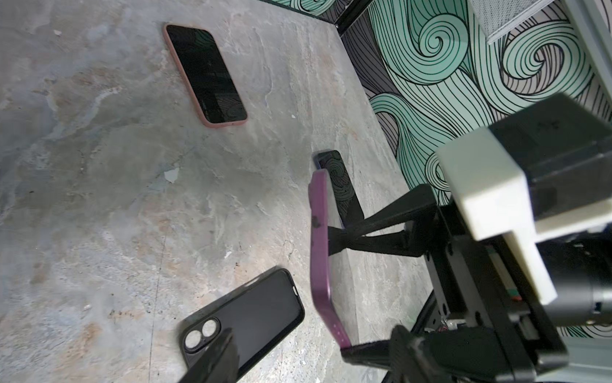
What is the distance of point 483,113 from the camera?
1.938 ft

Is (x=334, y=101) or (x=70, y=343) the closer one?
(x=70, y=343)

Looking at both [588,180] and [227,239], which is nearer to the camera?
[588,180]

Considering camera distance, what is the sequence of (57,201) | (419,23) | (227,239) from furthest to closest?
(419,23) → (227,239) → (57,201)

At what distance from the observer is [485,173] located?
3.34 inches

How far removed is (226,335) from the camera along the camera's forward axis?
0.291 feet

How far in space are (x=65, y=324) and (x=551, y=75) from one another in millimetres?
837

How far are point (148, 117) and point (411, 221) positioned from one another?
0.32 m

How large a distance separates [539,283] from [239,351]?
0.28m

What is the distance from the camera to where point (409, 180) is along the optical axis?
0.75 meters

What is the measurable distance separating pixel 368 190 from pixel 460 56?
39.1cm

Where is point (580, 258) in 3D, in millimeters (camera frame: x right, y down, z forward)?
(153, 35, 132)

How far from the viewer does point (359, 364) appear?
0.464 ft

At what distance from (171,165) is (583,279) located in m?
0.37

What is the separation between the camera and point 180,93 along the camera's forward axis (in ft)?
1.13

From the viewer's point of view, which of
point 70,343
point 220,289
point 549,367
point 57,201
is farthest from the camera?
point 220,289

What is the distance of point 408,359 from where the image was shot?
72mm

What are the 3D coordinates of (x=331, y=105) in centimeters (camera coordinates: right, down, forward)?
(5.9, -18.4, 56.8)

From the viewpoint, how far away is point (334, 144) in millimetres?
524

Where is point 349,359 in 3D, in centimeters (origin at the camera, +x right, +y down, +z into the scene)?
(2.6, 9.2, 14.1)

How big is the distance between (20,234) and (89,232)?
43 millimetres

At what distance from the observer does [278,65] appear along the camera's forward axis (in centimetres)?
49.4

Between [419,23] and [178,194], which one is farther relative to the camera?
[419,23]
